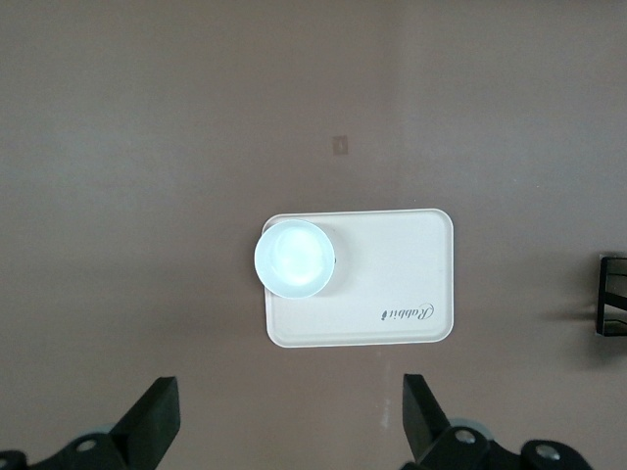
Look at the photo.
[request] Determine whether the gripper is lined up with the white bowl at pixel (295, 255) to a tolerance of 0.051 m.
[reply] Yes.
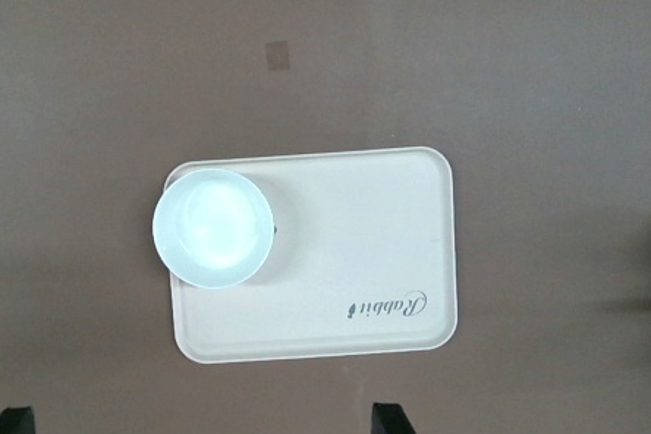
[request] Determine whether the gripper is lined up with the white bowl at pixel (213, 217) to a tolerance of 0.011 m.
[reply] No.
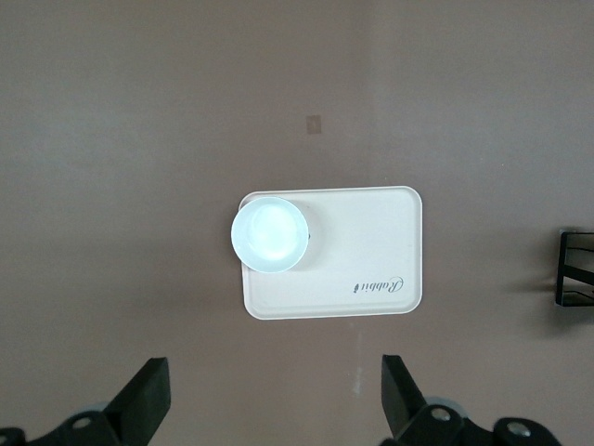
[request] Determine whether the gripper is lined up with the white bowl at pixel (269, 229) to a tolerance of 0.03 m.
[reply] No.
